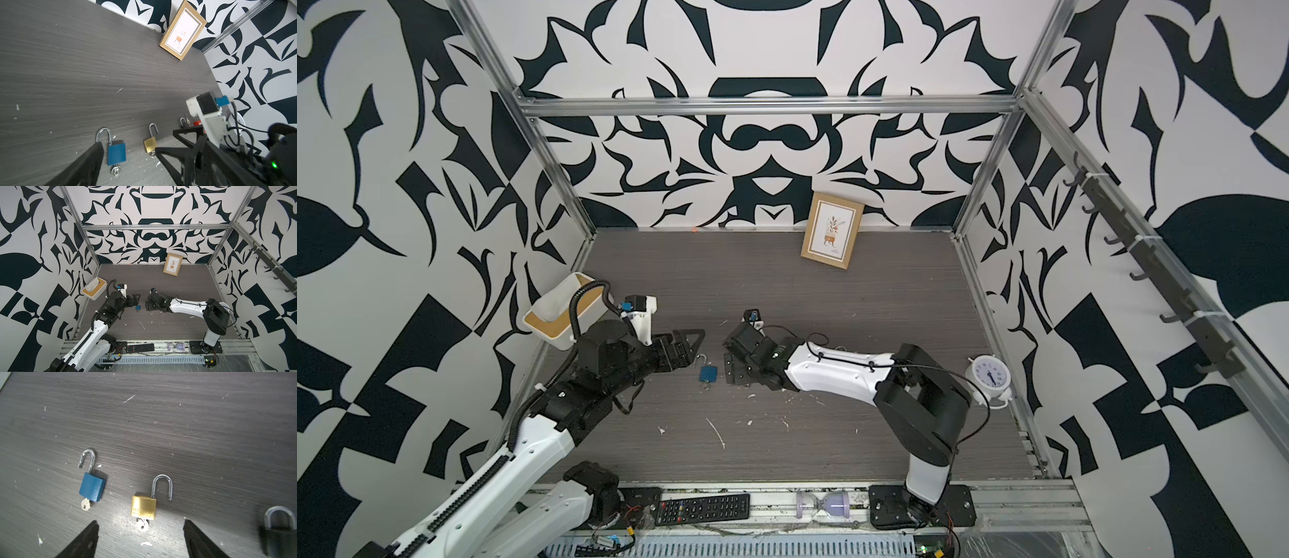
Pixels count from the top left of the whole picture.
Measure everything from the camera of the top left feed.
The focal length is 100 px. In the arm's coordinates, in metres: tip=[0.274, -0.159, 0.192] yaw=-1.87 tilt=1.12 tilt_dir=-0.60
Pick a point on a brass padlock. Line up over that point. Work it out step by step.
Brass padlock: at (150, 145)
Spot straight below the gripper: (109, 155)
Gap right in the image ~ 0.101 m
Gap up in the image ~ 0.022 m
Image right, in the arm's axes = (cos(yaw), sin(yaw)) = (cos(-1.87), sin(-1.87)) = (-0.295, -0.956)
Image up, in the arm's axes = (-sin(yaw), cos(yaw)) = (0.956, -0.295)
Move = gap right * image right + gap up * image up = 0.101 * (-0.295, -0.956) + 0.022 * (0.956, -0.295) = (-0.009, -0.103) m
New position = tip + move = (0.274, -0.159) + (-0.009, -0.103) = (0.265, -0.262) m
Length of the move = sqrt((-0.009)**2 + (-0.103)**2) = 0.103 m
Lined up before the move (within 0.02 m)? 0.103 >= 0.02, so no
